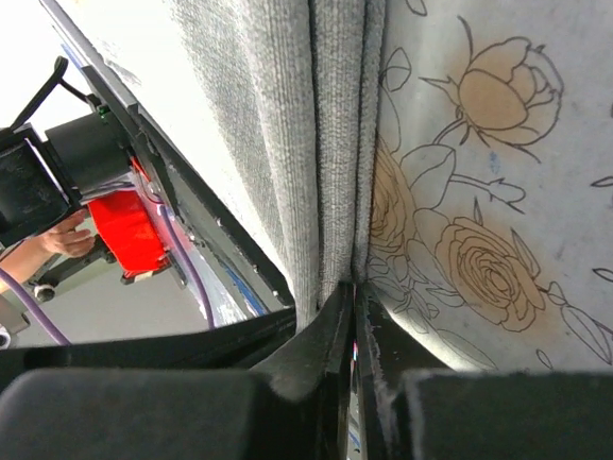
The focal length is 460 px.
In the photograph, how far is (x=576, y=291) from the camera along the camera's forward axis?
2.82 inches

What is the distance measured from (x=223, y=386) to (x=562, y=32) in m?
0.056

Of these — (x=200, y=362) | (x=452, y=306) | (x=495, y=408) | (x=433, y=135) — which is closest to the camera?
(x=495, y=408)

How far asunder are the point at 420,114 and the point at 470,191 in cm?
1.7

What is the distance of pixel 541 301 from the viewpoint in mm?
80

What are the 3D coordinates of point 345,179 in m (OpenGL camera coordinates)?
(0.010, 0.012, -0.112)

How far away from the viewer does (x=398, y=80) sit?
0.282 feet

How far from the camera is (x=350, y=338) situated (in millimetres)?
104

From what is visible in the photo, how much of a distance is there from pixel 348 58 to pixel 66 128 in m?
0.411

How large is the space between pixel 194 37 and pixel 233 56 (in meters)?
0.025

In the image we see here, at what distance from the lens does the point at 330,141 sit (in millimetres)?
107

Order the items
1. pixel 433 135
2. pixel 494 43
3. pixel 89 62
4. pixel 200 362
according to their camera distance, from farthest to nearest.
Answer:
1. pixel 89 62
2. pixel 200 362
3. pixel 433 135
4. pixel 494 43

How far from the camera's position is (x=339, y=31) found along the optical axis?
8.8 centimetres

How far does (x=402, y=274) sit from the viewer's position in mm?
123

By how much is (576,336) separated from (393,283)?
59 mm

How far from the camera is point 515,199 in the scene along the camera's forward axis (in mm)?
74

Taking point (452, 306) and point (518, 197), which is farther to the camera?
point (452, 306)

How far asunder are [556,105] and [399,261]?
0.067 meters

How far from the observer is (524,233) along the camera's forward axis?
0.076m

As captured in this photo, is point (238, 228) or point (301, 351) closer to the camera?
point (301, 351)

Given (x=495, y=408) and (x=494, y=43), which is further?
(x=494, y=43)

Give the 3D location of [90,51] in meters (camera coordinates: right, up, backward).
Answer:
(-0.211, 0.176, -0.477)

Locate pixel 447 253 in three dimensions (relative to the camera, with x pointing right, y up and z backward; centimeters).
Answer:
(3.1, -0.5, -9.9)
